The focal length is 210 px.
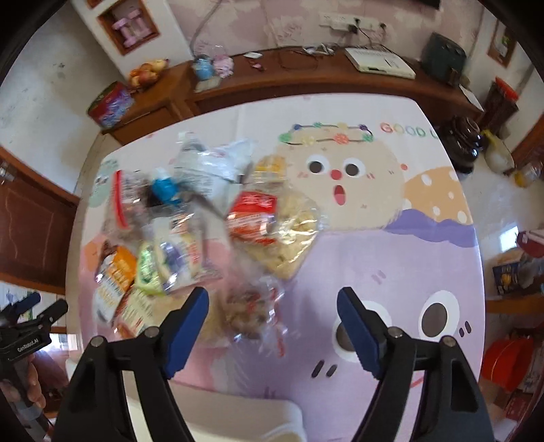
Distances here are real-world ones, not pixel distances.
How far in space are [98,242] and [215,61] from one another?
105.3 centimetres

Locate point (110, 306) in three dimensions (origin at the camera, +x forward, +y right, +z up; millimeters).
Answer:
(215, -231, -103)

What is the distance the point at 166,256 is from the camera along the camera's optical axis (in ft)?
0.634

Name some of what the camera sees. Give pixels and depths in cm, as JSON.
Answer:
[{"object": "red packet", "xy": [251, 214], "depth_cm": 17.5}]

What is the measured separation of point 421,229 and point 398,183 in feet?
0.206

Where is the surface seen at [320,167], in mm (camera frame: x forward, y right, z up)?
(239, 57, 81)

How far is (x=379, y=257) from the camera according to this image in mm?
199

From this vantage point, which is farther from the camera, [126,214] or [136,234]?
[136,234]

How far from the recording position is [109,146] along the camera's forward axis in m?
1.382

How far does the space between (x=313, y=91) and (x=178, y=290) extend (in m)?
0.990

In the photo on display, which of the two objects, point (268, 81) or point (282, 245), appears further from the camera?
point (268, 81)

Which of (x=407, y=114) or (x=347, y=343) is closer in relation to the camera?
(x=347, y=343)

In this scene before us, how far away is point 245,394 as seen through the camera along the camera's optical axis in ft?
0.587

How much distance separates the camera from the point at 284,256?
0.188m

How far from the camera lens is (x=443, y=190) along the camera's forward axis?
0.204 meters

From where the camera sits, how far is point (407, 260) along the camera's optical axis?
0.193 meters

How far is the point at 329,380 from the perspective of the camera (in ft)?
0.563

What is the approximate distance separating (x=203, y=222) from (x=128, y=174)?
121 millimetres
